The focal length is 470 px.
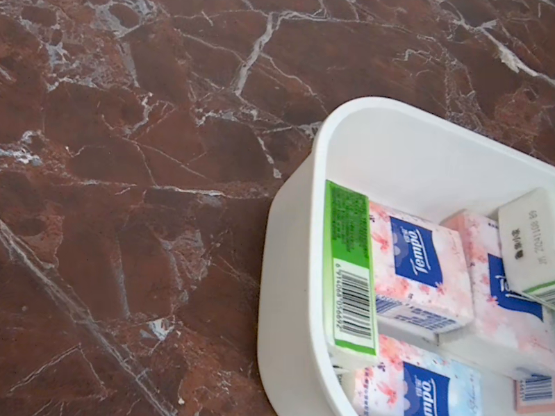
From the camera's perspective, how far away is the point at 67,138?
0.231m

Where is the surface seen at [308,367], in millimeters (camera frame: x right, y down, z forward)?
(10, 57, 190)

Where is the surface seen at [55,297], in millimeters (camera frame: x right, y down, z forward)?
(-100, 39, 195)

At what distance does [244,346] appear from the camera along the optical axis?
239 mm

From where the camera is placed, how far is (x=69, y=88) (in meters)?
0.243

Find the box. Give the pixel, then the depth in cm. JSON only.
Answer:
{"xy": [290, 256], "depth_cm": 22.0}

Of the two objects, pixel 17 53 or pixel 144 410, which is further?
pixel 17 53

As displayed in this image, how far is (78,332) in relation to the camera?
0.195 meters

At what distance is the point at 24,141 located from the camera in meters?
0.217

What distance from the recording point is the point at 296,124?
0.324m

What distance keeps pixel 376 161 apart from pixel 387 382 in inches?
4.46

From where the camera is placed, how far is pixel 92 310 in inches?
7.98

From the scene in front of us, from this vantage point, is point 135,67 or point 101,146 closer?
point 101,146

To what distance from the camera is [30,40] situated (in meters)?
0.243

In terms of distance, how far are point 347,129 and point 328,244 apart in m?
0.064

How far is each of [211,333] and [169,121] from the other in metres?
0.116

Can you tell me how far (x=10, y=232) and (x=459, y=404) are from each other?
226 millimetres

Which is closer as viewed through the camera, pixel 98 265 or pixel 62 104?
pixel 98 265
